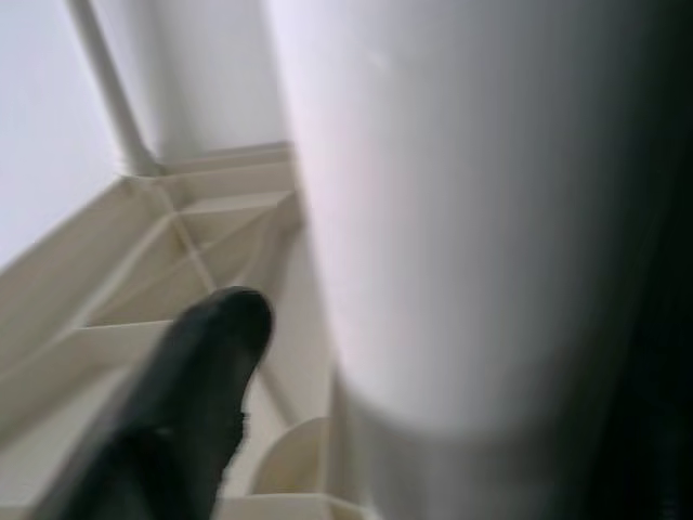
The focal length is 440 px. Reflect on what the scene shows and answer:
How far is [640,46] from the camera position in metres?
0.050

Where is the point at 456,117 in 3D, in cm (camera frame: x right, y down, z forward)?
(1.7, -2.2, 6.9)

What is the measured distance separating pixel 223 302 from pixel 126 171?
49.4cm

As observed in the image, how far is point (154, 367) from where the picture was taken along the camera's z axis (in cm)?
6.5

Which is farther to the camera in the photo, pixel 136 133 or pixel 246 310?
pixel 136 133

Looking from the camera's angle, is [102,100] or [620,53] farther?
[102,100]

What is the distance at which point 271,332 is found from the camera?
0.301ft

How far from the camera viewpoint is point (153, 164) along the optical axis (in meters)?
0.520

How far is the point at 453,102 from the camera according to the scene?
6.9 centimetres

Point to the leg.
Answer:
(466, 218)

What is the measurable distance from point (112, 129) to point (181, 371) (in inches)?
19.68

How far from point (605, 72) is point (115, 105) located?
0.518 meters

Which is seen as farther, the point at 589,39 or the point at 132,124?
the point at 132,124

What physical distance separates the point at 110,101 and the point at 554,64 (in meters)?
0.514

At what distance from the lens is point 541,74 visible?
0.060 m

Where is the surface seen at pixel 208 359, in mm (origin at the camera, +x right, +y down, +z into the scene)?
(-22, 17, 69)

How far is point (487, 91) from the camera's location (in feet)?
0.220

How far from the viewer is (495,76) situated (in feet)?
0.217
